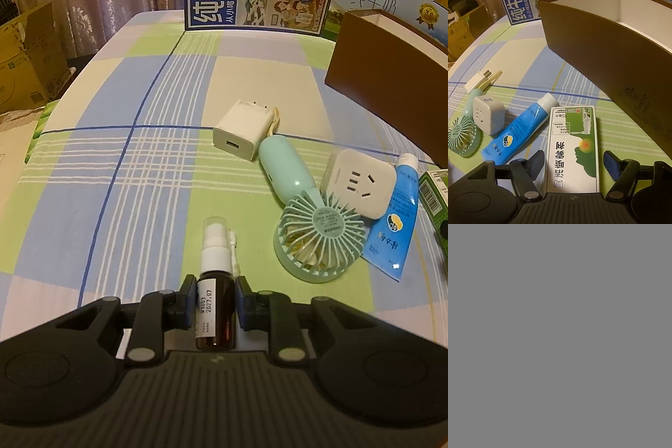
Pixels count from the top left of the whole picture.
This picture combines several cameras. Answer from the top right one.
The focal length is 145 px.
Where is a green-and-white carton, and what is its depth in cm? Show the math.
Location: (574, 143)
Endpoints: (547, 149), (597, 149)
Size in the image = 597 - 547 = 50 px
Physical size ≈ 4.8 cm
Distance from the camera = focal length × physical size / size in the image = 145 × 4.8 / 50 = 13.9 cm
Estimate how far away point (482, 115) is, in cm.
17.6
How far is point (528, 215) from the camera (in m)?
0.044
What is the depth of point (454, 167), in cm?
17.2
